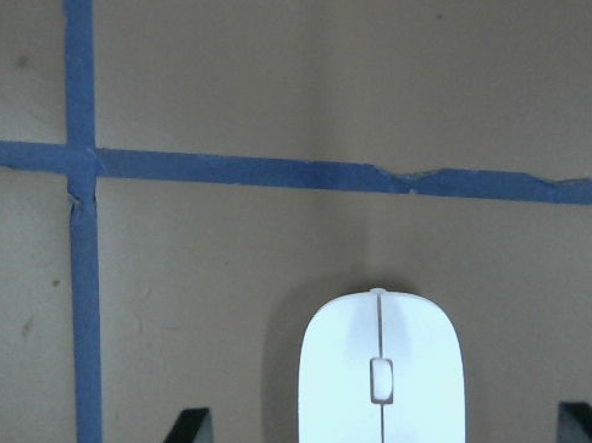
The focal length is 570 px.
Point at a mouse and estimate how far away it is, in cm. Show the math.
Pixel: (381, 375)
Endpoints: (298, 397), (465, 397)
Apparent size = 465 - 298 = 167 px
Physical size: about 5.6 cm
Depth = focal length * physical size / apparent size = 570 * 5.6 / 167 = 19.1 cm
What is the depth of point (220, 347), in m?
0.211
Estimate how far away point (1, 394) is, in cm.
21.6
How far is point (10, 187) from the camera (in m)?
0.201
